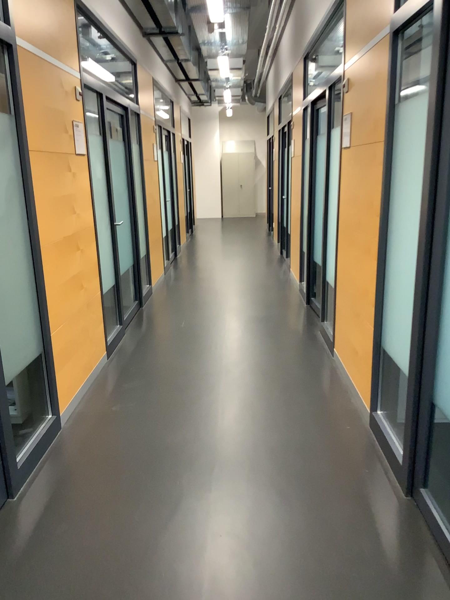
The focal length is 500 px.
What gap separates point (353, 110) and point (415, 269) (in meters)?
1.54

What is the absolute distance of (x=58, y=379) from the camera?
2.89m

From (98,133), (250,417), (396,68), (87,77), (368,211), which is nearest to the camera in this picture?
(396,68)

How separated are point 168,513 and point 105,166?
281cm

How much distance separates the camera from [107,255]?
13.5 ft

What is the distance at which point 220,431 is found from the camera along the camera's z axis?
2.84 m

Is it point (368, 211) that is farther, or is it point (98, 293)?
point (98, 293)

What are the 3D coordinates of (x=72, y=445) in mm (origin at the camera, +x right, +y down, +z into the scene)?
(-834, 837, 2734)

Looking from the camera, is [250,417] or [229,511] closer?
[229,511]

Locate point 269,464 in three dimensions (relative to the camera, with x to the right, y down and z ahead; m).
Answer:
(0.23, 0.86, 2.51)

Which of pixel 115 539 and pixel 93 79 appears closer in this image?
pixel 115 539

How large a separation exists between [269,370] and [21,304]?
1.88 m

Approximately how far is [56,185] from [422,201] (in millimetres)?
2015

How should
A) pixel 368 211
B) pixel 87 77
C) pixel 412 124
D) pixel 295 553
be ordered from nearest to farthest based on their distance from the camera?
pixel 295 553, pixel 412 124, pixel 368 211, pixel 87 77

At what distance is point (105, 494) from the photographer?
231 cm

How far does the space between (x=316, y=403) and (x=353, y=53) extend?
2209mm

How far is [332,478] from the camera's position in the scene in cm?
239

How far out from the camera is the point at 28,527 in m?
2.10

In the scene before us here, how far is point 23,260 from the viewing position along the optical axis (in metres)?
2.49

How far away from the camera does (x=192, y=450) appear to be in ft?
8.71

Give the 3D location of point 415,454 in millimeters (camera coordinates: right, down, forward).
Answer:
(823, 696, 2141)

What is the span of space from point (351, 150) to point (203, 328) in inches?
84.5

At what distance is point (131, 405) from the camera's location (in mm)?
3180
